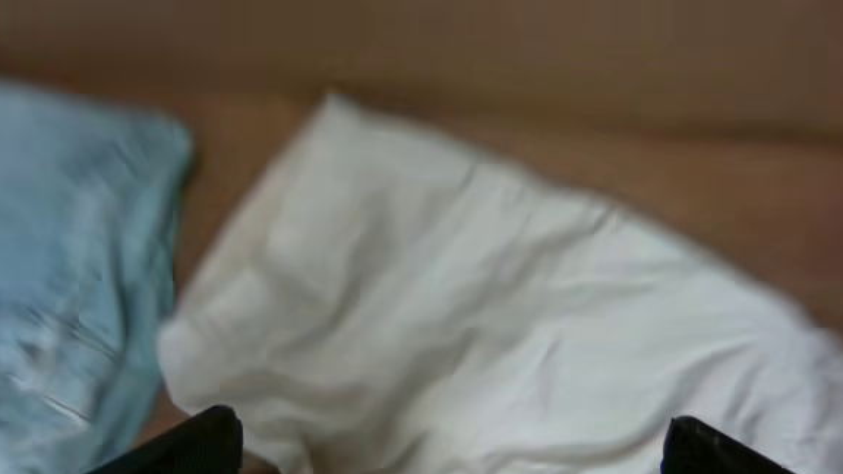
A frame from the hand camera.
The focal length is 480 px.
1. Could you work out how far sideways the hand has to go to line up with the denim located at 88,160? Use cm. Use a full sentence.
To be in line with the denim located at 88,160, the fingertips should slide 23.1 cm to the left.
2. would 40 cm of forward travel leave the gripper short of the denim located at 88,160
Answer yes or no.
no
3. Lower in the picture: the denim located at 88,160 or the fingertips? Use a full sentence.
In the picture, the fingertips appear lower than the denim located at 88,160.
